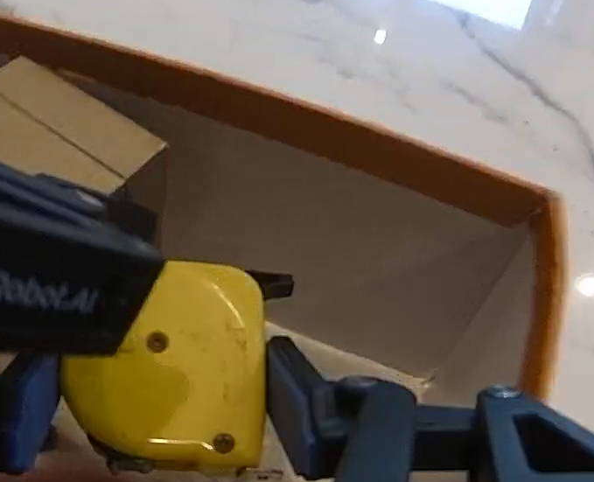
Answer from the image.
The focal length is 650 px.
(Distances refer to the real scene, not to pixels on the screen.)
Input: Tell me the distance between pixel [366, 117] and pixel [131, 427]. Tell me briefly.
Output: I'd say 25.0 centimetres.
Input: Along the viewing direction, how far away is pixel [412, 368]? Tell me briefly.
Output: Somewhere near 24.7 centimetres.
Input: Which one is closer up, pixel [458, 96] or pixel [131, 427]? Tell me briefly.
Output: That would be pixel [131, 427].
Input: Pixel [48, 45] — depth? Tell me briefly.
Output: 18.5 centimetres from the camera.
